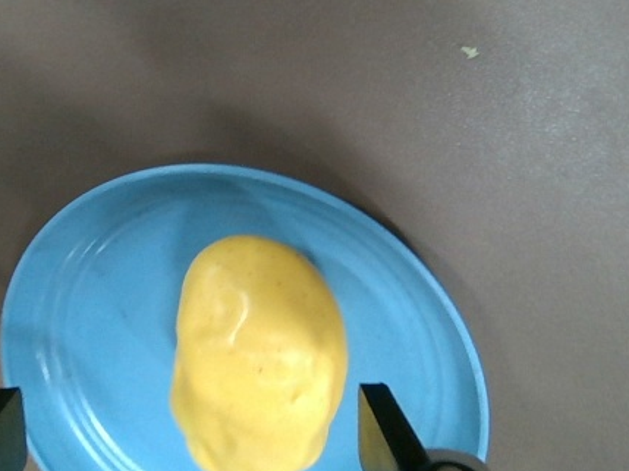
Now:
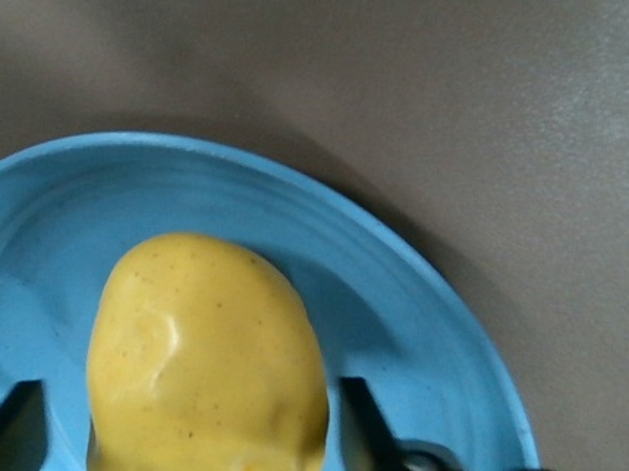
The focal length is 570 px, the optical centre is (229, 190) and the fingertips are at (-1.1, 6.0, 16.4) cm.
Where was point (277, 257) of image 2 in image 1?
[307, 253]
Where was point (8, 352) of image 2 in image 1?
[83, 331]
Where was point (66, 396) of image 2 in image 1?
[129, 364]
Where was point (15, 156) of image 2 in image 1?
[105, 185]
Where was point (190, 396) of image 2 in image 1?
[260, 344]
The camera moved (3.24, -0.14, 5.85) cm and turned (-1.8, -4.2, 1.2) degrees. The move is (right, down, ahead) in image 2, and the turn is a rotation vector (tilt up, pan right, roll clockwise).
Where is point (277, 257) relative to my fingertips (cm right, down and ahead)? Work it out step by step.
Match in image 1: (307, 253)
Lens distortion: small
Corrected for the turn = (307, 253) rotated by (1.8, 4.2, -1.2) degrees = (351, 234)
Parallax in x = 351 - 277 = 74 px
Pixels from centre = 351 - 229 = 122 px
Depth = (focal length · move right - pixels from centre · move ahead) / parallax = (570 · 3.24 - 122 · 5.85) / 74 = (1846.8 - 713.7) / 74 = 1133.1 / 74 = 15.3 cm
Right of the camera = (x - centre x) · depth / focal length = (277 - 229) · 15.3 / 570 = 1.3 cm
Down from the camera = (y - centre y) · depth / focal length = (257 - 190) · 15.3 / 570 = 1.8 cm
From the fingertips = (right, down, depth) - fingertips = (1.3, 1.8, 15.3) - (-1.1, 6.0, 16.4) = (2.4, -4.2, -1.1) cm
Between the fingers? no
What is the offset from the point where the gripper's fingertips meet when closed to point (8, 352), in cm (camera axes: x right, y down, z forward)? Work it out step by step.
Match in image 1: (83, 331)
Lens distortion: small
Corrected for the turn = (83, 331) rotated by (1.8, 4.2, -1.2) degrees = (130, 313)
Parallax in x = 130 - 8 = 122 px
Pixels from centre = 130 - 229 = -99 px
Depth = (focal length · move right - pixels from centre · move ahead) / parallax = (570 · 3.24 - (-99) · 5.85) / 122 = (1846.8 - (-579.15)) / 122 = 2425.95 / 122 = 19.9 cm
Right of the camera = (x - centre x) · depth / focal length = (8 - 229) · 19.9 / 570 = -7.7 cm
Down from the camera = (y - centre y) · depth / focal length = (352 - 190) · 19.9 / 570 = 5.7 cm
From the fingertips = (right, down, depth) - fingertips = (-7.7, 5.7, 19.9) - (-1.1, 6.0, 16.4) = (-6.6, -0.3, 3.5) cm
Between the fingers? no
